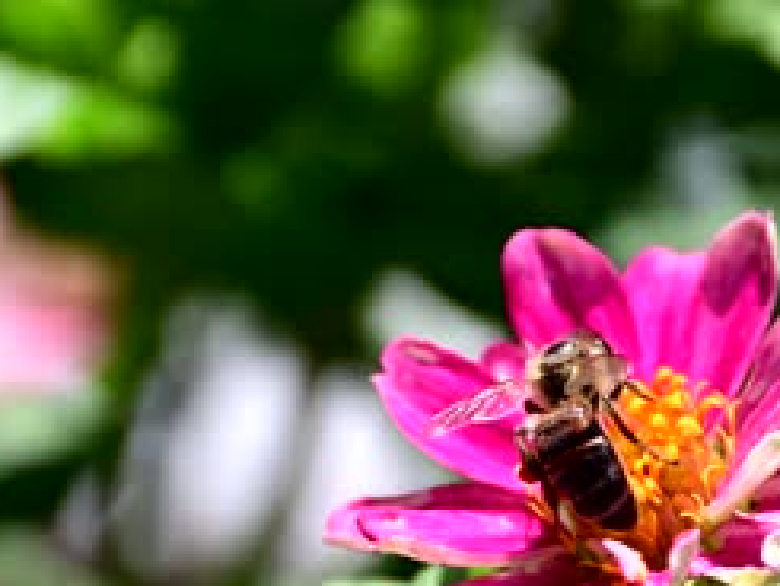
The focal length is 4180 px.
Determine the length of the honey bee near (565, 428). Give it in inches. -> 0.5 in
